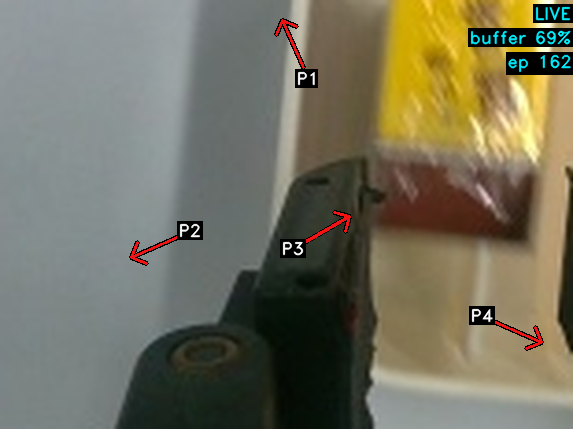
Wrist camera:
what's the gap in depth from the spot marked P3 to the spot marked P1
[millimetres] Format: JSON {"value_mm": 145}
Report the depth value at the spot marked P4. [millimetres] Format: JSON {"value_mm": 209}
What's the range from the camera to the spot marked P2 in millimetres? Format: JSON {"value_mm": 246}
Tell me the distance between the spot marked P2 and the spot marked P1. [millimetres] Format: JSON {"value_mm": 84}
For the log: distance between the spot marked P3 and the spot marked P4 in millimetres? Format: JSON {"value_mm": 135}
